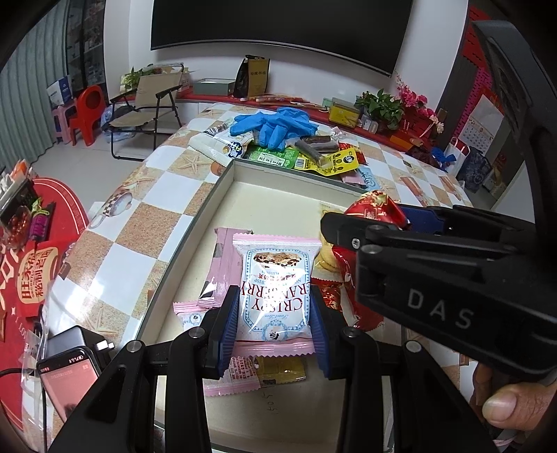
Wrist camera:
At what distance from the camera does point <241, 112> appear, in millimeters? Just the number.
429
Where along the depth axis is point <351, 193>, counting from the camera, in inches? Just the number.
10.2
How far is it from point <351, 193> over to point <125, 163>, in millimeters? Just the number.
1453
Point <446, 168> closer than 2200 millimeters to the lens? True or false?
true
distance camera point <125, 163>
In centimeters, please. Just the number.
111.8
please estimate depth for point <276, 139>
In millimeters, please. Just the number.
318
